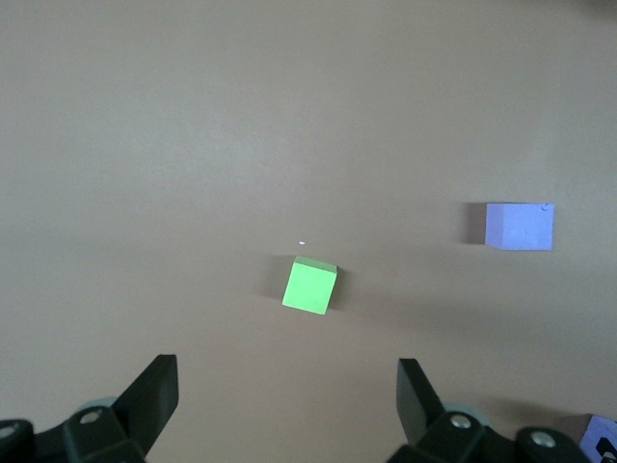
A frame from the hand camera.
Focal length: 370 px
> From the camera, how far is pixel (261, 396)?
58.4 cm
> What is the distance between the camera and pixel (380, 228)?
54.7 cm
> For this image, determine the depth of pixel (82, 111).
55.6 cm
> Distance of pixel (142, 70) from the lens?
54.5 cm
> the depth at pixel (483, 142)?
52.6 cm
